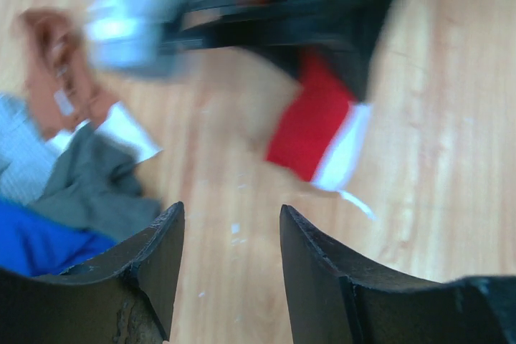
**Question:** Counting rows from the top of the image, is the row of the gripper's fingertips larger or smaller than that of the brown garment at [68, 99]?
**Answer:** larger

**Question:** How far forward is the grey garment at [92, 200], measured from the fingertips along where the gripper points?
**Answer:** 7.4 cm

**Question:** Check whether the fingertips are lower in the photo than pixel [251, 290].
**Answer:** no

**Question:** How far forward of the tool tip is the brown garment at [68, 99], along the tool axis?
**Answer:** 19.6 cm

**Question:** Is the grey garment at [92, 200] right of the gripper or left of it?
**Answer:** left

